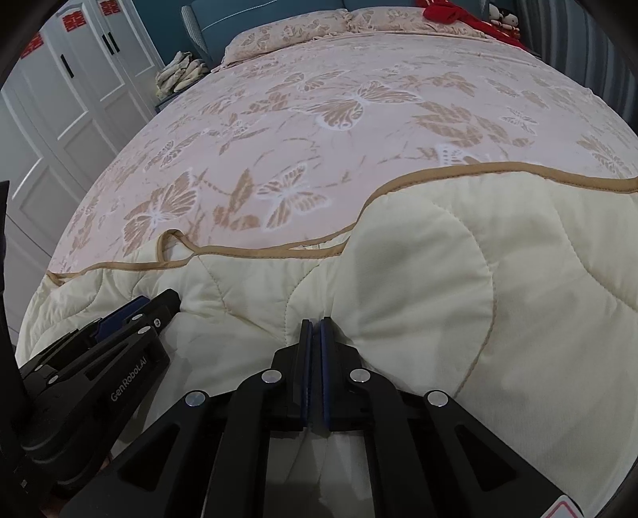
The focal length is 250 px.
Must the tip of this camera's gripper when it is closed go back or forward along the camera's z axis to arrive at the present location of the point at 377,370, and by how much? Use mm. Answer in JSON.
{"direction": "back", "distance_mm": 35}

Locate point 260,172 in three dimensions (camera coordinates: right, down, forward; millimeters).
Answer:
(-56, -88, 213)

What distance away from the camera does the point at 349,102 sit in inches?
10.21

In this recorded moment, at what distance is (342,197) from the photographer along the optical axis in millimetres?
169

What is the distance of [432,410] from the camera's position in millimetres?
57

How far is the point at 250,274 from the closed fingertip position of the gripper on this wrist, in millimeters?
52

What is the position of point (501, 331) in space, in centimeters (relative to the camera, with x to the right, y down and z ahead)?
(6.8, 2.4, 7.3)

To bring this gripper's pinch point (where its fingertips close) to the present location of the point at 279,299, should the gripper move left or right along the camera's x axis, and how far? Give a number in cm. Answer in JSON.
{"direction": "left", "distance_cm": 2.3}

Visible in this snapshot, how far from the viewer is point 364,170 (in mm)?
179

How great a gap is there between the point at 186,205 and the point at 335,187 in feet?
0.507

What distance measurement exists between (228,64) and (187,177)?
3.716 ft

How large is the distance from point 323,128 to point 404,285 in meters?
0.209

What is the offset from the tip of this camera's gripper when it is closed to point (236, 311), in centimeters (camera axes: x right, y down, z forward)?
(-4.8, -1.2, 0.2)

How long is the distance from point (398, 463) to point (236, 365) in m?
0.092

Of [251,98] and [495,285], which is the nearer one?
[495,285]

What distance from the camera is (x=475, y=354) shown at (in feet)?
0.249

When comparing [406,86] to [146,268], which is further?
[406,86]

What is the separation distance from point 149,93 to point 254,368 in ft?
6.739

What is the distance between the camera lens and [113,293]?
0.153 m

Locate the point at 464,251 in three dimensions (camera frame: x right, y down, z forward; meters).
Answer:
(0.052, -0.006, 0.080)

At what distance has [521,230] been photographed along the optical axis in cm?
7.6

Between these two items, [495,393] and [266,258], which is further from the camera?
[266,258]

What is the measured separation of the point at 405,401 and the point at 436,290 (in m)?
0.042

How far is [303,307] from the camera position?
0.406ft

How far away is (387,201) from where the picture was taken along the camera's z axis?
0.090 meters

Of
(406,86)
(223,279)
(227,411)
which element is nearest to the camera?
(227,411)

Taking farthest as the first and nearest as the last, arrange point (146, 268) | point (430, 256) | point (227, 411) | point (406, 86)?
1. point (406, 86)
2. point (146, 268)
3. point (430, 256)
4. point (227, 411)
